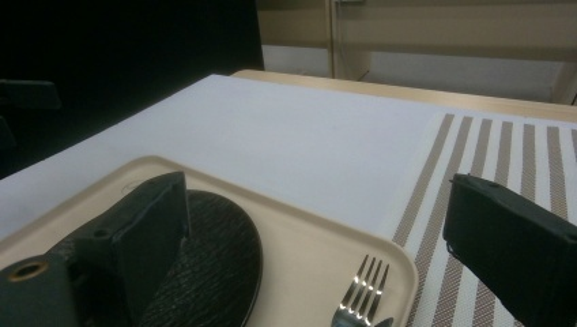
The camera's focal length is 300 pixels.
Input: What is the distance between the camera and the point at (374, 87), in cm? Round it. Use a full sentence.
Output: From the viewpoint of this photo, the point at (374, 87) is 53 cm away.
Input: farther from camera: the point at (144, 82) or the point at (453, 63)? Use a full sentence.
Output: Comparing the point at (453, 63) and the point at (144, 82), the more distant object is the point at (453, 63).
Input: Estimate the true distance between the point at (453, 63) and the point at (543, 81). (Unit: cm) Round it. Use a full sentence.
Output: As the crow flies, the point at (453, 63) to the point at (543, 81) is 35 cm.
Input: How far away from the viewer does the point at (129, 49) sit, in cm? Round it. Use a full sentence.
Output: The camera is separated from the point at (129, 49) by 77 cm.
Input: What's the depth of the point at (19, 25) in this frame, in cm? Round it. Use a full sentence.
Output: Looking through the camera, the point at (19, 25) is about 58 cm away.
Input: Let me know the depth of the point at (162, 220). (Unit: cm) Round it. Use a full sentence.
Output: Judging by eye, the point at (162, 220) is 7 cm from the camera.
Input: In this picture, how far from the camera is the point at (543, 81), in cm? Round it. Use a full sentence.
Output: The camera depth at the point at (543, 81) is 124 cm.
